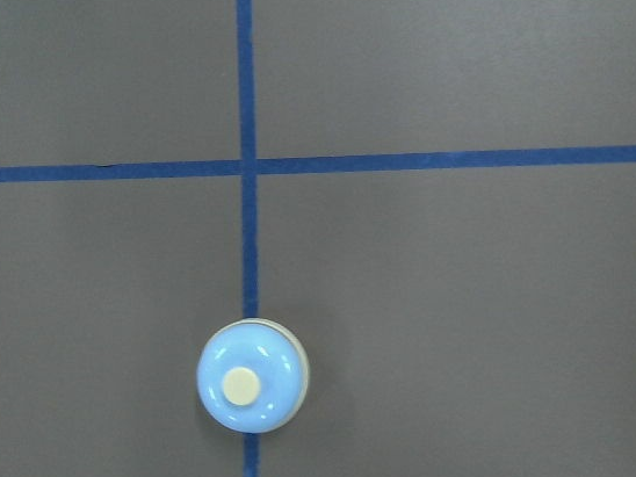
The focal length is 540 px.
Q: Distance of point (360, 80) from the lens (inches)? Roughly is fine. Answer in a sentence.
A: The camera is separated from point (360, 80) by 13 in.
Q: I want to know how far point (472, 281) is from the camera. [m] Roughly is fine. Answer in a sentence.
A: Along the camera's viewing axis, point (472, 281) is 0.32 m out.
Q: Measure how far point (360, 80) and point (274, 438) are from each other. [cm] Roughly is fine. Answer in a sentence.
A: Point (360, 80) and point (274, 438) are 22 cm apart.
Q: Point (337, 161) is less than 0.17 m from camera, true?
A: No
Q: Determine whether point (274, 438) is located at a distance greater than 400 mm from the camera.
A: No
